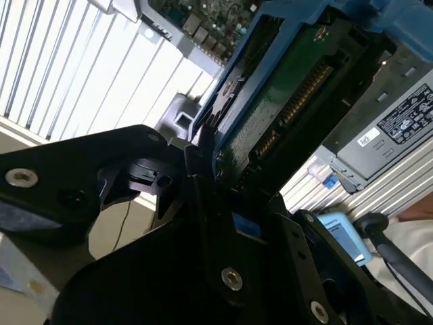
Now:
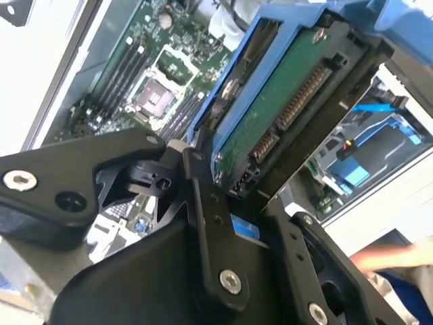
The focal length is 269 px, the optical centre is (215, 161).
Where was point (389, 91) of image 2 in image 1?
out of view
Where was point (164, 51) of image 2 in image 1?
out of view
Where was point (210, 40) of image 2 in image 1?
out of view
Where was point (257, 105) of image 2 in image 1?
moved
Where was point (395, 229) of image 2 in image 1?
out of view
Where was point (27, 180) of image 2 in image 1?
on the gripper
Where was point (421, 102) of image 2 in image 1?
out of view
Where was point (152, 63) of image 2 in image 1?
out of view
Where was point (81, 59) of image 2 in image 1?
out of view
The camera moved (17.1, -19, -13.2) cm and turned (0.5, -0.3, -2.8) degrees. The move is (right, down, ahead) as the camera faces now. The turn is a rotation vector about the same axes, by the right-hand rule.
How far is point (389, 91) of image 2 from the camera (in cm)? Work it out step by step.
In image 1: out of view, so can't triangulate
Depth ≈ 29.5 cm
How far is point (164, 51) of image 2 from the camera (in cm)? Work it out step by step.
In image 1: out of view, so can't triangulate
Depth ≈ 42.9 cm
